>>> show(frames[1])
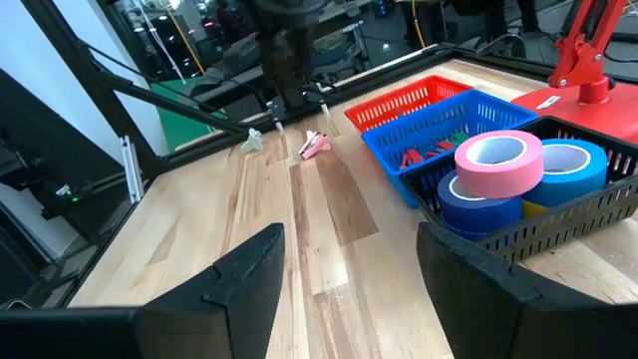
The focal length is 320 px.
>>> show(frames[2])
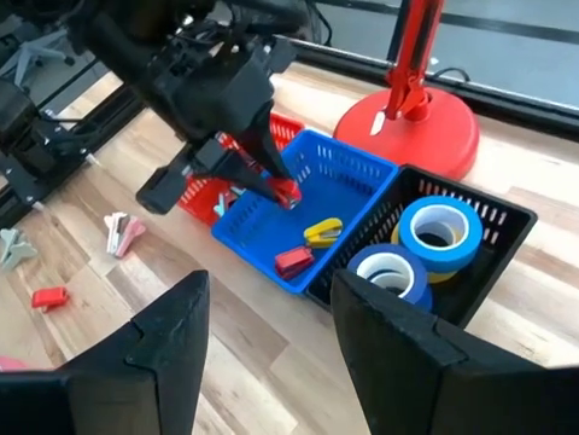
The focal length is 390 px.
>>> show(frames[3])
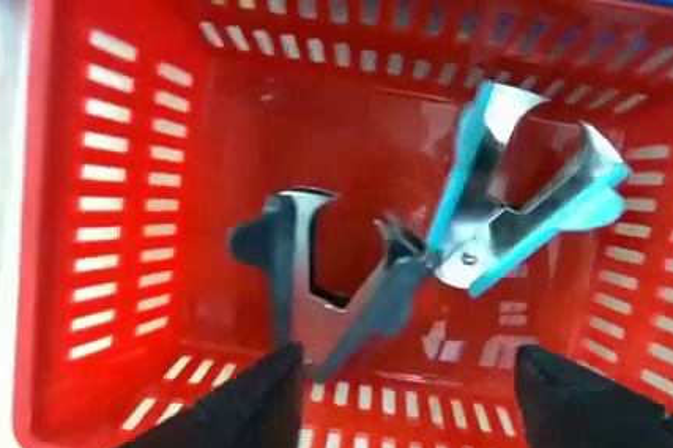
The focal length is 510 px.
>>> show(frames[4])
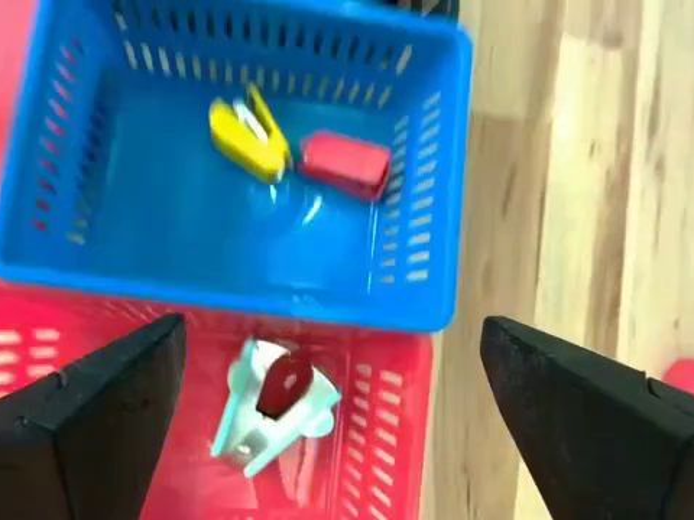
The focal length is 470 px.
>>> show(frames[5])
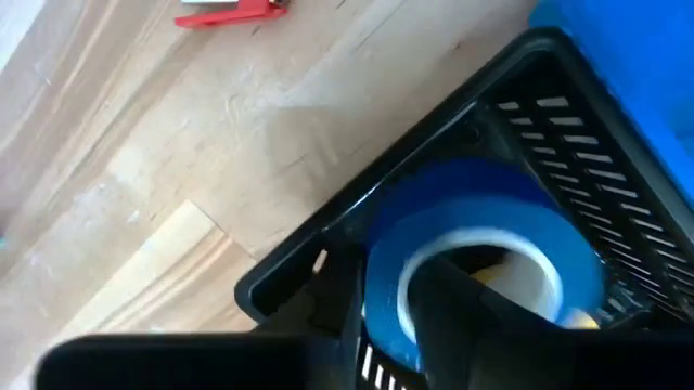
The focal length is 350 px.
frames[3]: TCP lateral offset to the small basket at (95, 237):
0.080 meters left.
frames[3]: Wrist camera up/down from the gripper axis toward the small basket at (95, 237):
Up.
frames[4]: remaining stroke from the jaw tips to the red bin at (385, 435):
0.048 meters.
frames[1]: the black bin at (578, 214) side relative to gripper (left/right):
Right.
